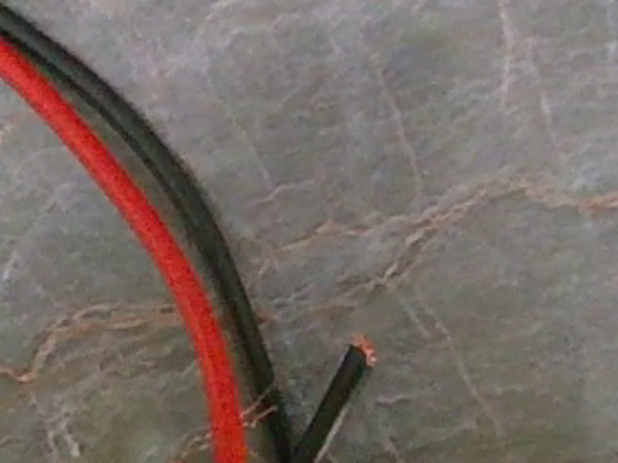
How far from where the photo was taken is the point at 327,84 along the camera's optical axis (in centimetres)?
10.0

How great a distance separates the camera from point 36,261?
0.103 meters

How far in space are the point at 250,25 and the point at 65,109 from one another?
0.024 m

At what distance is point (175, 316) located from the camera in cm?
10.4

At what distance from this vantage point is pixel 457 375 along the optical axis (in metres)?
0.104

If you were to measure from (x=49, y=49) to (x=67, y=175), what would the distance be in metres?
0.015

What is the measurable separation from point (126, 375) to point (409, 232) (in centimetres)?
3.8

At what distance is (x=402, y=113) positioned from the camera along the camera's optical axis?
0.101 metres

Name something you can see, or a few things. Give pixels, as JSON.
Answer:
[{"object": "red cable", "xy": [67, 124]}]

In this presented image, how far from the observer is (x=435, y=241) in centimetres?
10.3

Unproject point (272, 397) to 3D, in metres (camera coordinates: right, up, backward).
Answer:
(-0.005, -0.020, -0.104)

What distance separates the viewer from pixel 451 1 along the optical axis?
0.099 metres

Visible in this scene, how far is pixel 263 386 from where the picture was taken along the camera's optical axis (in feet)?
0.341

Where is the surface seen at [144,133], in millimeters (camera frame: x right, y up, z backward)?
(-19, 12, -100)
